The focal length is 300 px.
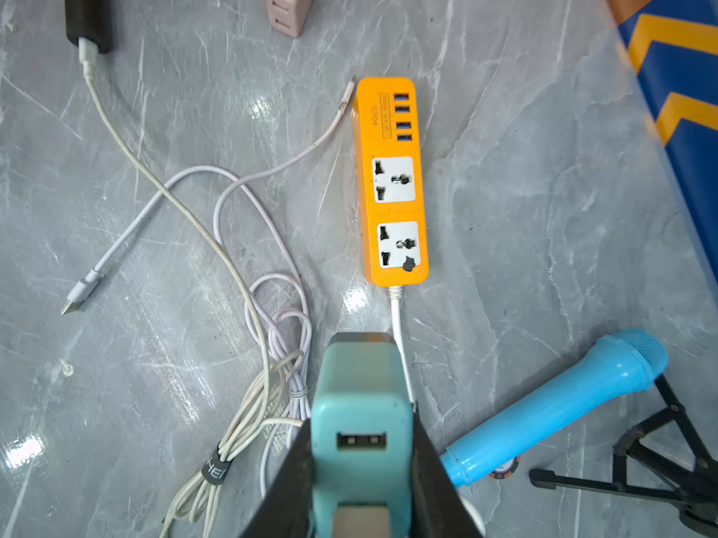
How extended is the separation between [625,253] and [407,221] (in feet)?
0.825

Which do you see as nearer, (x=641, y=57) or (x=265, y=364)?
(x=265, y=364)

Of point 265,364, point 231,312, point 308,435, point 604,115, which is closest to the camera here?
point 308,435

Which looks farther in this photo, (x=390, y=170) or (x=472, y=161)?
(x=472, y=161)

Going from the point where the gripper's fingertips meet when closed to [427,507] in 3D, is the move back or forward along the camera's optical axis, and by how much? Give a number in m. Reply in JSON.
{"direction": "back", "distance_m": 0.031}

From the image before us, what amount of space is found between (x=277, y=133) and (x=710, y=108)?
0.427 meters

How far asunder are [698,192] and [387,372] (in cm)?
46.3

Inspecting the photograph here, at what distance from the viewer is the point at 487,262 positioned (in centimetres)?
29.0

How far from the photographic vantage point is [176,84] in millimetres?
248

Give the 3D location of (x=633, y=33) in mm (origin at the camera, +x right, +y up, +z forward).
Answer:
(303, 242, 322)

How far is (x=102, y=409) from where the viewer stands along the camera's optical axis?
0.245 meters

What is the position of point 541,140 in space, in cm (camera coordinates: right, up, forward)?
(18.3, 12.1, 29.7)

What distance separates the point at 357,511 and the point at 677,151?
0.478 m

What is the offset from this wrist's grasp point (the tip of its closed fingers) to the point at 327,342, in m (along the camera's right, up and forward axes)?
(-0.030, -0.011, 0.173)

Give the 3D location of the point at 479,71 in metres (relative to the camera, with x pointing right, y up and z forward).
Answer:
(0.116, 0.178, 0.286)

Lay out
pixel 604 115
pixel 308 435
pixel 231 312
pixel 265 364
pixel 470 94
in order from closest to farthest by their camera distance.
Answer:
1. pixel 308 435
2. pixel 265 364
3. pixel 231 312
4. pixel 470 94
5. pixel 604 115

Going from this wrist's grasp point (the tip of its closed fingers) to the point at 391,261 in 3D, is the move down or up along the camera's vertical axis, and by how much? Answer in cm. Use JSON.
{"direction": "up", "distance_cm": 5.5}

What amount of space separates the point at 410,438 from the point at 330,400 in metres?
0.023

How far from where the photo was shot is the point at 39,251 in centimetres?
23.7

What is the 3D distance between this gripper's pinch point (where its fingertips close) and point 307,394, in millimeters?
180

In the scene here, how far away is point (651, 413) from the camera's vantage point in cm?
31.8

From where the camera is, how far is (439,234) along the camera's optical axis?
0.282 metres

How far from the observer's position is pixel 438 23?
0.916ft

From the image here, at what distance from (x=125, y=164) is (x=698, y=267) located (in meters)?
0.575

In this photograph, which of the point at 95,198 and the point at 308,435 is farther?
the point at 95,198

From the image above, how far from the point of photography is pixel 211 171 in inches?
9.96

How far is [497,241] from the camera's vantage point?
29.1 centimetres
